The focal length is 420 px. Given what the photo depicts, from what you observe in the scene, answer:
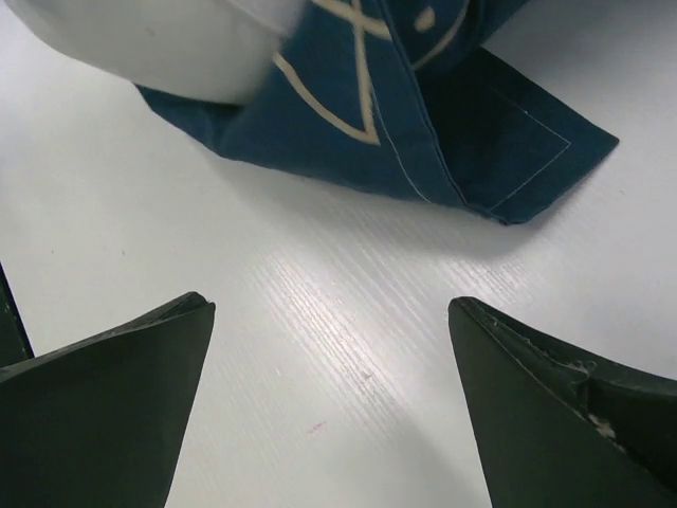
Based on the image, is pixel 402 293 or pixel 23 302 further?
pixel 23 302

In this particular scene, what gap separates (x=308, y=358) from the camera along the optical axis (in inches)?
11.94

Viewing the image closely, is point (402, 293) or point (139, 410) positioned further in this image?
point (402, 293)

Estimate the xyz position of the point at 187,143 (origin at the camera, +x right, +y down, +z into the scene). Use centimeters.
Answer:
(-13.4, -9.4, 37.6)

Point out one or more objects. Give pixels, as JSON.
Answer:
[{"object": "pillow", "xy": [159, 41]}]

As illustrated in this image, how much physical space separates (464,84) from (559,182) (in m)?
0.087

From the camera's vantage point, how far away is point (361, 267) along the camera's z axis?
298 millimetres

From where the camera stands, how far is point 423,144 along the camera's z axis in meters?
0.206

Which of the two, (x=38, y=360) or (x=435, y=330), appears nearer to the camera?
(x=38, y=360)

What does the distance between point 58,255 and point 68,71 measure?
20.6 cm

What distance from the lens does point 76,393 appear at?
0.245 ft

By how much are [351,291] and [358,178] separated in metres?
0.087

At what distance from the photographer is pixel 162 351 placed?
111 millimetres

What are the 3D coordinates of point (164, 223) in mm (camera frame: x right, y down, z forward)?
(-153, -22, 371)

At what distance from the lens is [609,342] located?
23.3 cm

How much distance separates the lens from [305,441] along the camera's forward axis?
0.295 m

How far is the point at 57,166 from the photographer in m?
0.438
